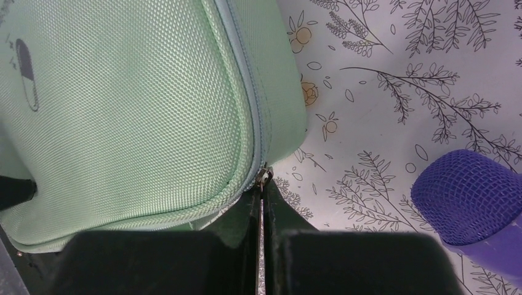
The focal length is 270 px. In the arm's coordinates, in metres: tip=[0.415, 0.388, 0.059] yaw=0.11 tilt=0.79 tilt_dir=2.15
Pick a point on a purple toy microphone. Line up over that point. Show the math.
Purple toy microphone: pixel (466, 190)
Where the gripper would land: (292, 163)
Offset right in the picture ≈ 0.096 m
Offset up in the picture ≈ 0.005 m (measured in the arm's xy plane; from this camera angle, the point appears below the landing spot)
Picture right, in the arm's axes = (cos(yaw), sin(yaw)) = (cos(0.11), sin(0.11)) = (0.994, 0.110)
Picture up, in the arm's axes = (-sin(yaw), cos(yaw)) = (-0.110, 0.994)
Move = offset right · picture right + offset up · picture up = 0.096 · (0.994, 0.110) + 0.005 · (-0.110, 0.994) = (0.095, 0.016) m
Goal = tip + move = (0.415, 0.388) + (0.095, 0.016) = (0.510, 0.404) m
Distance to move = √(0.095² + 0.016²) = 0.096 m
Lined up before the move (within 0.02 m)? 0.096 ≥ 0.02, so no
